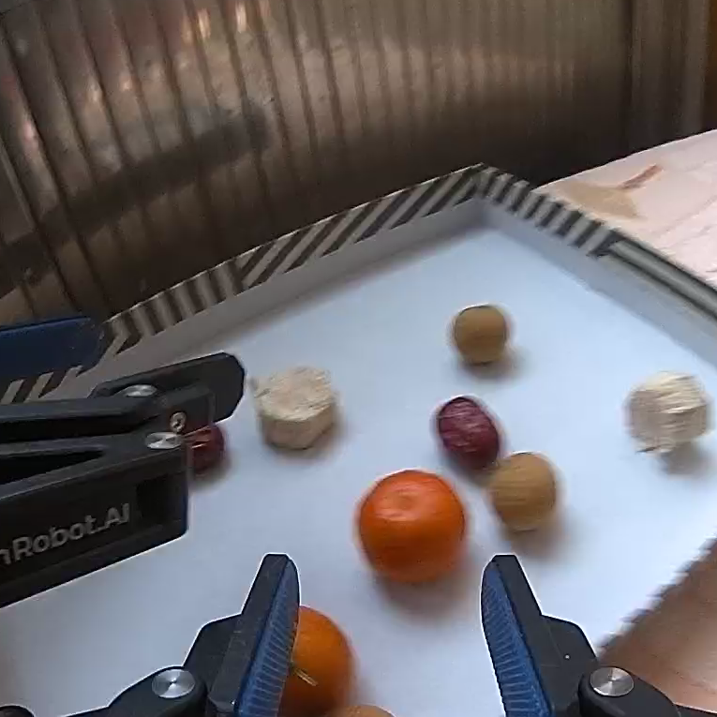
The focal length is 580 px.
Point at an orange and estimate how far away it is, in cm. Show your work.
Location: (410, 524)
Opposite edges: (411, 470), (411, 583)
Apparent size = 583 − 470 = 113 px
Real size ≈ 3.3 cm
Depth = focal length × real size ÷ apparent size = 580 × 3.3 ÷ 113 = 16.9 cm
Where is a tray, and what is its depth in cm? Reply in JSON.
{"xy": [357, 296], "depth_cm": 27.9}
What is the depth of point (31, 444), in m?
0.086
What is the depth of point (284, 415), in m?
0.208
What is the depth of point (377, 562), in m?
0.164
